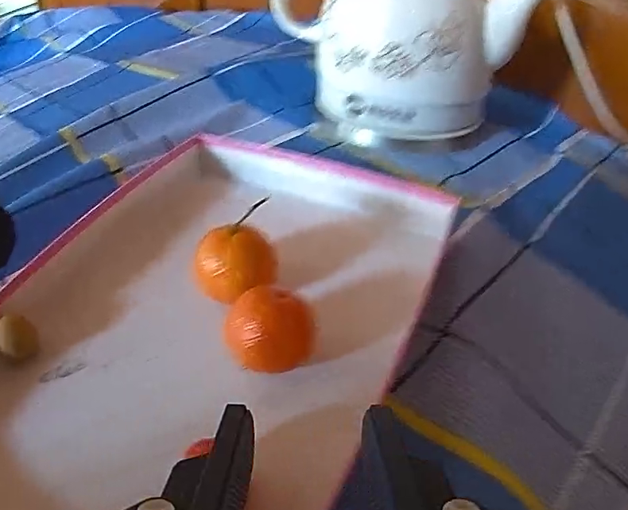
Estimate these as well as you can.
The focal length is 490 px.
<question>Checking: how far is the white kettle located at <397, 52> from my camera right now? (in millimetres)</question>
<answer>332mm.</answer>
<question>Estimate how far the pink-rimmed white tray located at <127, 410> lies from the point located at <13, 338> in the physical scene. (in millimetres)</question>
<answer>69mm.</answer>
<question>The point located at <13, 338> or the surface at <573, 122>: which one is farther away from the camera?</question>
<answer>The surface at <573, 122>.</answer>
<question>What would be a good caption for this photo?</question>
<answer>A robot gripper reaches over a shallow tray of fruit on a checked tablecloth, with a kettle behind it.</answer>
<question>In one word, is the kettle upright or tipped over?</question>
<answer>Upright</answer>
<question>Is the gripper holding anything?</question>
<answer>No, its fingers are apart with nothing held between them.</answer>
